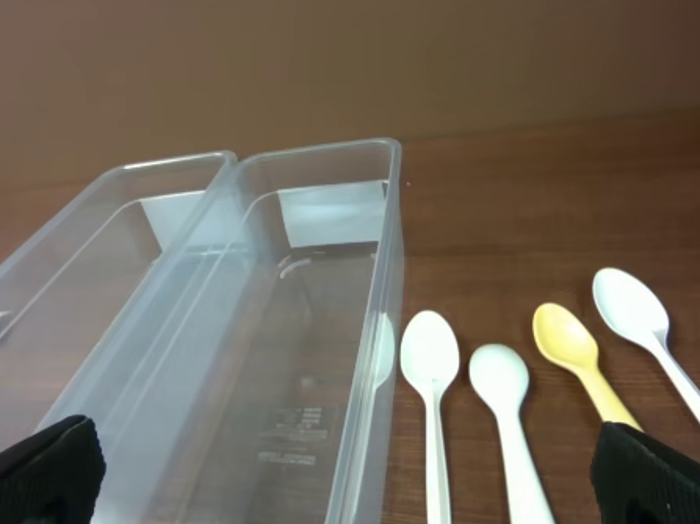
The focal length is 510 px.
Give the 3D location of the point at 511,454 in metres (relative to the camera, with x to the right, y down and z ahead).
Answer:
(0.084, 0.101, 0.267)

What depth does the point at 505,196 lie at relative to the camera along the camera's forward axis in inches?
18.58

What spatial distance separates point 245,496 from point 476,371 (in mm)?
153

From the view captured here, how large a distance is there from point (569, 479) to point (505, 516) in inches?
1.50

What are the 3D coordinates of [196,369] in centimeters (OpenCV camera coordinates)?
(-10.9, 7.7, 36.2)

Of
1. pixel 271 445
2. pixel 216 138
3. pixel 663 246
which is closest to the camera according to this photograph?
pixel 271 445

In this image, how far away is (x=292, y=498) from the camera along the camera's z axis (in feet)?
0.893

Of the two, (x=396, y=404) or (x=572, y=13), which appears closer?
(x=396, y=404)

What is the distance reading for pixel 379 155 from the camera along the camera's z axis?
38.3 cm

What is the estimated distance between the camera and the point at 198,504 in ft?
0.920

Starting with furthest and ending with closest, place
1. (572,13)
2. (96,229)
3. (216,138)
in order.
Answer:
(216,138), (572,13), (96,229)

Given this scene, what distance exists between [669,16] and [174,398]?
1.871ft

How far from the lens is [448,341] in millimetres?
334

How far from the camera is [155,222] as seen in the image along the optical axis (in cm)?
47.4

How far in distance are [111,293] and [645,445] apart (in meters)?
0.473

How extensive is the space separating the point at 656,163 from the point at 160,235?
47.0 cm

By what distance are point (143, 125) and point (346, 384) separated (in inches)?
19.86

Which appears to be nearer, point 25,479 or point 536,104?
point 25,479

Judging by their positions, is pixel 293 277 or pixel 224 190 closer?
pixel 224 190

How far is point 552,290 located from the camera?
36.2cm

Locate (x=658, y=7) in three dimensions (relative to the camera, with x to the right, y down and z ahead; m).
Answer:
(0.303, -0.251, 0.495)

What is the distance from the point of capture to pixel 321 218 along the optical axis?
43.3 cm

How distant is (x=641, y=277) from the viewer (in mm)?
353
